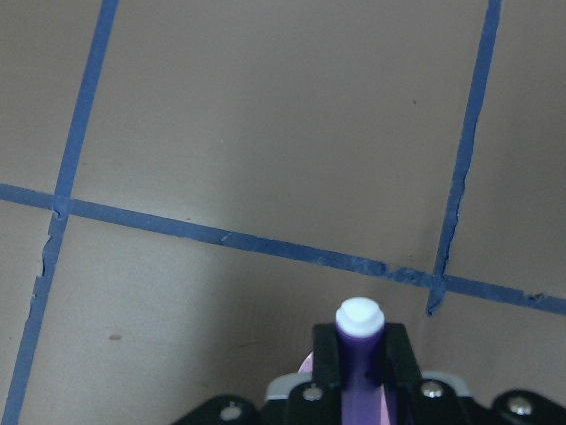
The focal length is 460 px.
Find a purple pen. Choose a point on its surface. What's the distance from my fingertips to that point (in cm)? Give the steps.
Where the fingertips would meet: at (358, 353), depth: about 16.0 cm
Purple pen: at (358, 315), depth: about 14.8 cm
Forward = object depth - fingertip depth = 14.8 - 16.0 = -1.2 cm
Right of the fingertips: about -0.1 cm
Down from the fingertips: about -1.6 cm
Distance = sqrt(forward^2 + right^2 + down^2) = sqrt((-1.2)^2 + (-0.1)^2 + (-1.6)^2) = 2.0 cm
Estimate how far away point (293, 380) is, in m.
0.118
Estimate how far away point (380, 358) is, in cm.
13.5
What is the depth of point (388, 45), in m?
0.303
